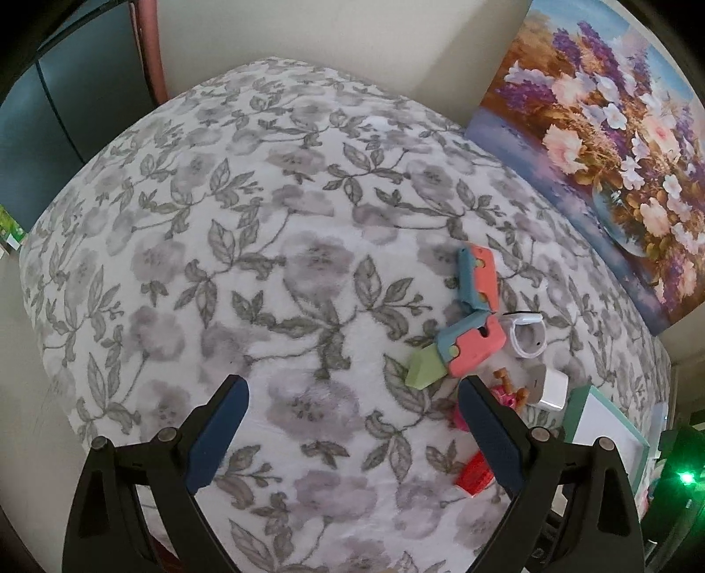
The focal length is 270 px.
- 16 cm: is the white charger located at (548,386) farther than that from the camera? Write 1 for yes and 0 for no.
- 1
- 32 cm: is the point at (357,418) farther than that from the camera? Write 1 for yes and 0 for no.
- 0
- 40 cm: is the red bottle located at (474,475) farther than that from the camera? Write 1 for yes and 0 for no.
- 0
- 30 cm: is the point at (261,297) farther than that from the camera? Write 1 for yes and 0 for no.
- 0
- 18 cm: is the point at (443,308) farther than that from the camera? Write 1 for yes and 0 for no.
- 1
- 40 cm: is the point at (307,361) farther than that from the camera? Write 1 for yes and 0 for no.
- 0
